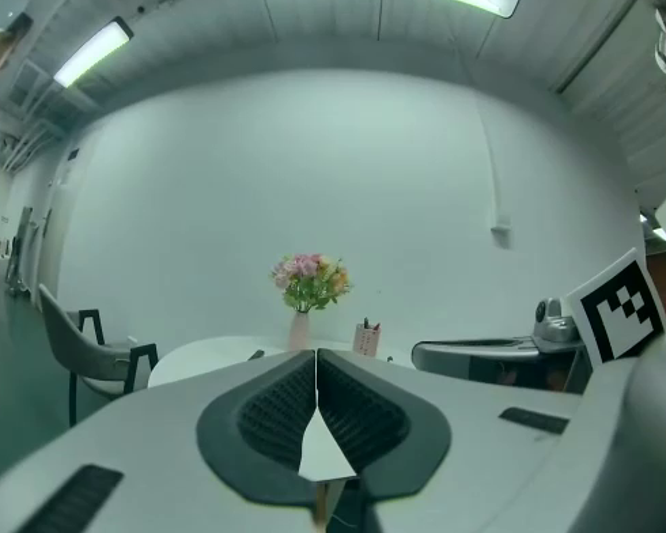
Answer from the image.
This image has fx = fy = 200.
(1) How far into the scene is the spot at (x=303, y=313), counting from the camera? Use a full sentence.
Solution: Judging by eye, the spot at (x=303, y=313) is 0.623 m from the camera.
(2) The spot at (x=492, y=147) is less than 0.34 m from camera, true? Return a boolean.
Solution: False
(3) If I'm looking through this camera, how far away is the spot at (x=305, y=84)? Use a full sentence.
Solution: In camera coordinates, the spot at (x=305, y=84) has a depth of 0.915 m.
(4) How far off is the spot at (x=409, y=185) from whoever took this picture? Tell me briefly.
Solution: The scene depth at the spot at (x=409, y=185) is 0.845 m.
